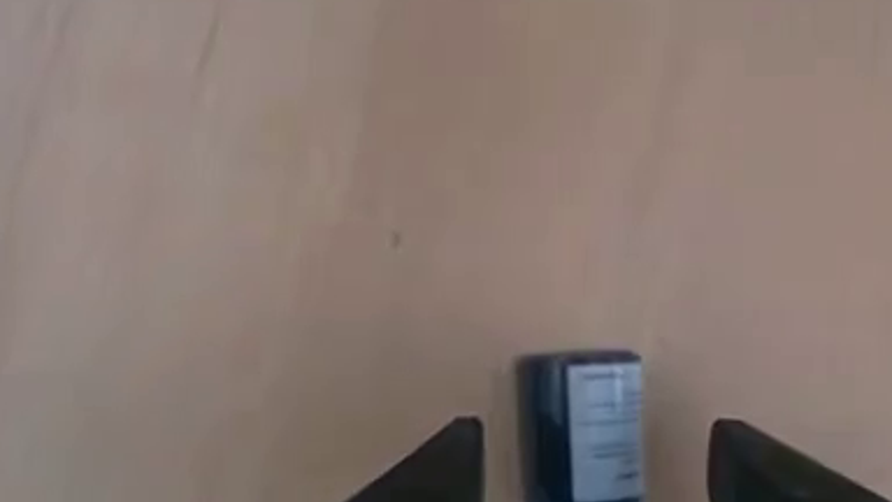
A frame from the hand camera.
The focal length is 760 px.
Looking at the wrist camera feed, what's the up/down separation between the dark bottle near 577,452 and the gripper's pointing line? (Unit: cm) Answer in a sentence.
According to the wrist camera, the dark bottle near 577,452 sits relative to the claw's center line at 0.3 centimeters up.

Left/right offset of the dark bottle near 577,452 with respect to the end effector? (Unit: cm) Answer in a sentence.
The arm's lateral step to align the jaws with the dark bottle near 577,452 is 0.2 centimeters to the left.

